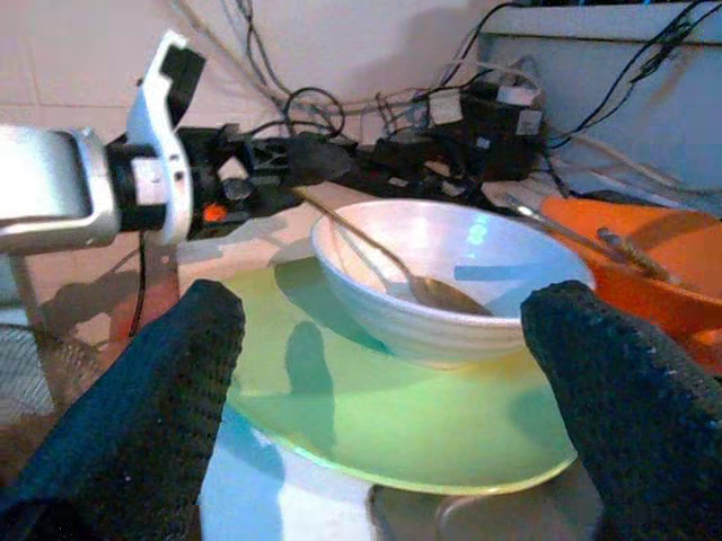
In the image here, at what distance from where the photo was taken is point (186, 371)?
2.84 inches

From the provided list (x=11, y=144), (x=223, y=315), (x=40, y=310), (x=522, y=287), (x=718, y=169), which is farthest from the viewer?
(x=40, y=310)

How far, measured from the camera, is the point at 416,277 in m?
0.328

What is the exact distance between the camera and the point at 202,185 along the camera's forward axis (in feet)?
0.853

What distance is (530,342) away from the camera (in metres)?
0.101

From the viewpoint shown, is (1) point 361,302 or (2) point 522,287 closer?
(1) point 361,302

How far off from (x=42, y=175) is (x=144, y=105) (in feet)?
0.223

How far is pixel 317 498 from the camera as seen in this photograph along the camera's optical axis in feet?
0.662

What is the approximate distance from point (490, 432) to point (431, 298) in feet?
0.344

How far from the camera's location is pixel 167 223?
0.258m

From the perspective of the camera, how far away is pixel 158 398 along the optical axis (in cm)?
6.5

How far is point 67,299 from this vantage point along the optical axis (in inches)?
29.04

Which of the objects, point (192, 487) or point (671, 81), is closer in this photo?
point (192, 487)

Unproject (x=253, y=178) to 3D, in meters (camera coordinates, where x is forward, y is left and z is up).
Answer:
(0.264, 0.063, 0.050)

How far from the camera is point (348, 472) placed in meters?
0.200

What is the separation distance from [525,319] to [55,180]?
22.2 centimetres

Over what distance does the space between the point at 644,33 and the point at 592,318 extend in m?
0.599

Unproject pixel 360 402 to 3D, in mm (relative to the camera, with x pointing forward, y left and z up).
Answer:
(243, 0, -74)

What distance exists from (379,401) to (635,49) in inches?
21.78

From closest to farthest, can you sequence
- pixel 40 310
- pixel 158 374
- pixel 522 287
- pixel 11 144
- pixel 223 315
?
pixel 158 374 < pixel 223 315 < pixel 11 144 < pixel 522 287 < pixel 40 310

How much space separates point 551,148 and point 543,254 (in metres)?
0.447

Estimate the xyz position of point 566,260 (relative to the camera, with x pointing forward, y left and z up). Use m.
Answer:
(0.274, -0.125, 0.002)
